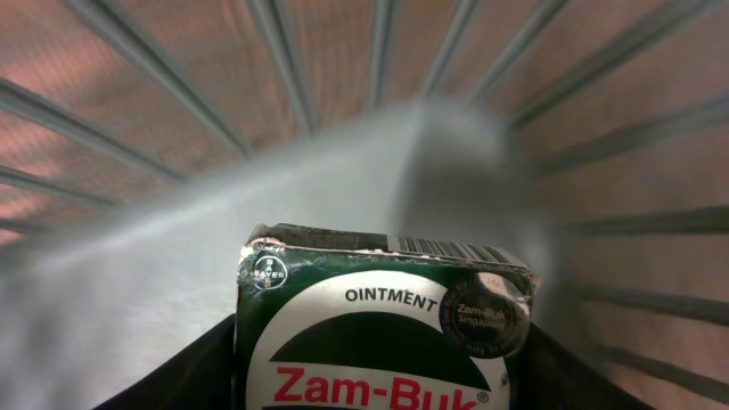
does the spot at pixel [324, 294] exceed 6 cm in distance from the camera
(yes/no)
yes

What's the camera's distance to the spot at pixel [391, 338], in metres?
about 0.073 m

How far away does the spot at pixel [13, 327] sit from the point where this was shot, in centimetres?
about 19.6 cm

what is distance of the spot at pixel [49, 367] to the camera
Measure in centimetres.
about 19.5 cm

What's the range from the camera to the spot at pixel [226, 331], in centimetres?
about 8.3 cm

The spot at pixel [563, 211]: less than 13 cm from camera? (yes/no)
no

